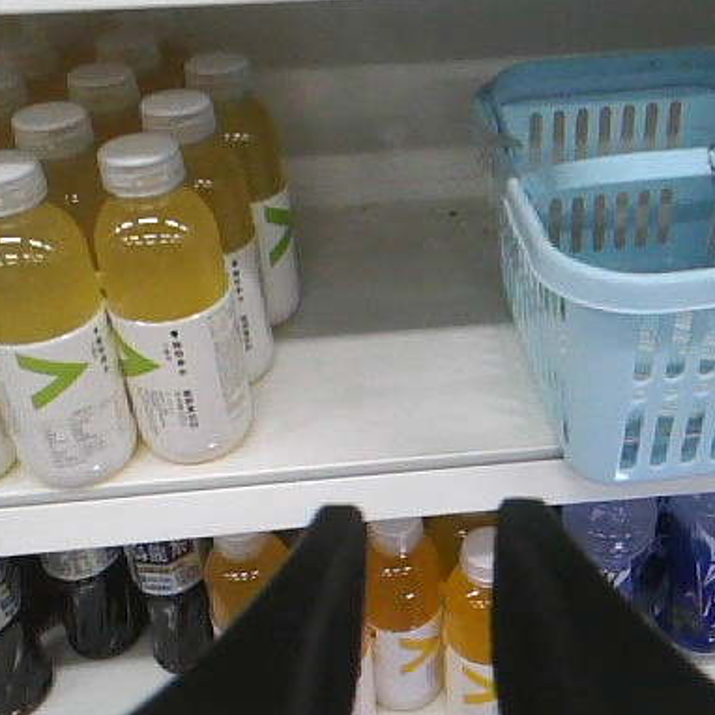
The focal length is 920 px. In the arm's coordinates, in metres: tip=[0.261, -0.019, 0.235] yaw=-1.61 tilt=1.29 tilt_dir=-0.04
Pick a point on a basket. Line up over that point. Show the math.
Basket: pixel (706, 364)
Where the gripper would land: below the picture
Error right in the picture ~ 0.144 m
Error up in the picture ~ 0.283 m
Picture right, in the arm's axes = (cos(yaw), sin(yaw)) = (cos(-1.61), sin(-1.61)) = (-0.039, -0.999)
Picture up, in the arm's axes = (-sin(yaw), cos(yaw)) = (0.999, -0.039)
Move = error right * picture right + error up * picture up = 0.144 * (-0.039, -0.999) + 0.283 * (0.999, -0.039) = (0.277, -0.155) m
Target = tip + move = (0.261, -0.019) + (0.277, -0.155) = (0.538, -0.174) m
Distance to move = sqrt(0.277**2 + (-0.155)**2) = 0.317 m
Lined up before moving (within 0.02 m)? 0.317 >= 0.02, so no
